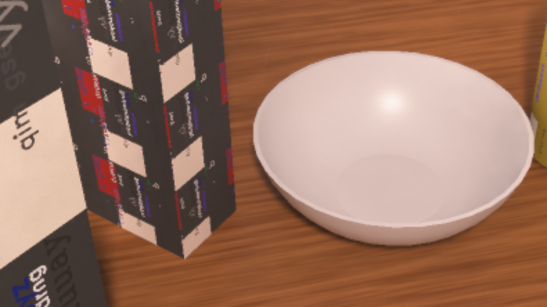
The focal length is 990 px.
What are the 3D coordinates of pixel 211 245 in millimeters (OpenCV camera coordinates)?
(-39, 58, 628)

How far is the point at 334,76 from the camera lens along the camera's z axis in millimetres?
690

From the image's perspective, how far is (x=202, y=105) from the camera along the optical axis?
1.879 feet

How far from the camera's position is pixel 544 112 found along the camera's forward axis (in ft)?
2.124

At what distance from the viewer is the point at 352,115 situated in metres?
0.695

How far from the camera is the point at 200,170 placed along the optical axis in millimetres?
596

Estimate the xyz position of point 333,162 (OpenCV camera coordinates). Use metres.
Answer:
(0.041, 0.006, 0.678)

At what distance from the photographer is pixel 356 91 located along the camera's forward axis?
2.285 feet

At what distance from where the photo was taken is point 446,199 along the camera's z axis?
0.647 metres

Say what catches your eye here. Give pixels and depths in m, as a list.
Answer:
- bowl (392, 145): 0.690 m

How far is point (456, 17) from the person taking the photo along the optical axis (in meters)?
0.827
